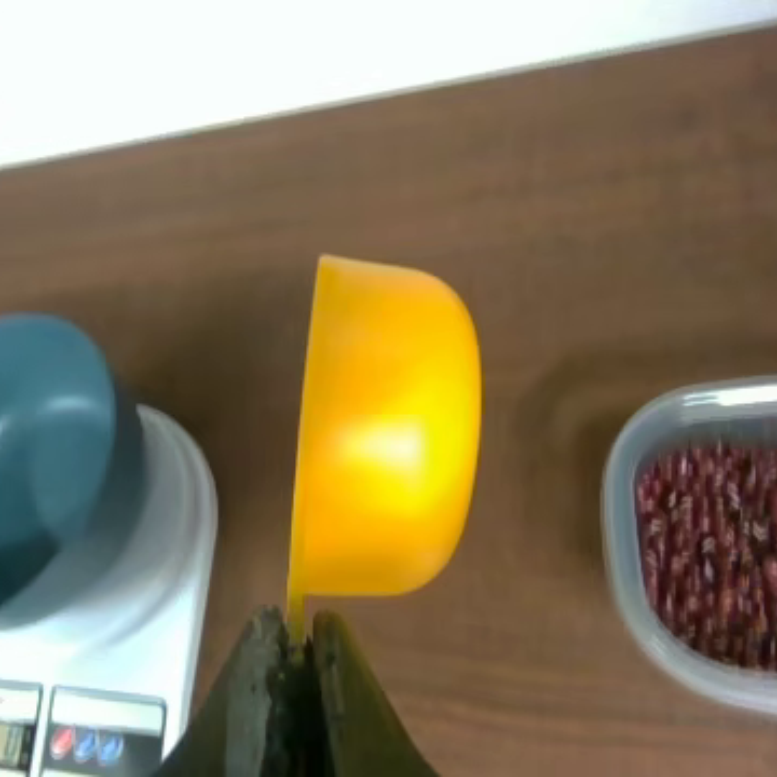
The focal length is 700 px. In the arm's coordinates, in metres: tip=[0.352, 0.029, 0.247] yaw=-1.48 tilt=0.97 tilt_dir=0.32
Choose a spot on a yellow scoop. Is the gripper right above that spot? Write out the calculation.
Yellow scoop: pixel (391, 370)
Going straight down, the gripper lands at: (487, 738)
Offset right in the picture ≈ 0.015 m (measured parallel to the ground, though from here the point appears left of the landing spot)
Offset up in the picture ≈ 0.037 m
Picture right, in the arm's axes = (cos(yaw), sin(yaw)) = (cos(-1.48), sin(-1.48)) = (0.091, -0.996)
Picture up, in the arm's axes = (-sin(yaw), cos(yaw)) = (0.996, 0.091)
Move = offset right × picture right + offset up × picture up = 0.015 × (0.091, -0.996) + 0.037 × (0.996, 0.091) = (0.038, -0.012) m
Goal = tip + move = (0.352, 0.029) + (0.038, -0.012) = (0.390, 0.017) m
Distance to move = √(0.038² + (-0.012)²) = 0.040 m
Lined up (within 0.02 m)? 0.040 ≥ 0.02, so no
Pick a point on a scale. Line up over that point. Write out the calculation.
Scale: pixel (65, 689)
Going straight down, the gripper lands at: (487, 738)
Offset right in the picture ≈ -0.206 m
Offset up in the picture ≈ 0.022 m
Picture right, in the arm's axes = (cos(yaw), sin(yaw)) = (cos(-1.48), sin(-1.48)) = (0.091, -0.996)
Picture up, in the arm's axes = (-sin(yaw), cos(yaw)) = (0.996, 0.091)
Move = offset right × picture right + offset up × picture up = -0.206 × (0.091, -0.996) + 0.022 × (0.996, 0.091) = (0.003, 0.207) m
Goal = tip + move = (0.352, 0.029) + (0.003, 0.207) = (0.355, 0.236) m
Distance to move = √(0.003² + 0.207²) = 0.207 m
Lined up before moving (within 0.02 m)? 0.207 ≥ 0.02, so no
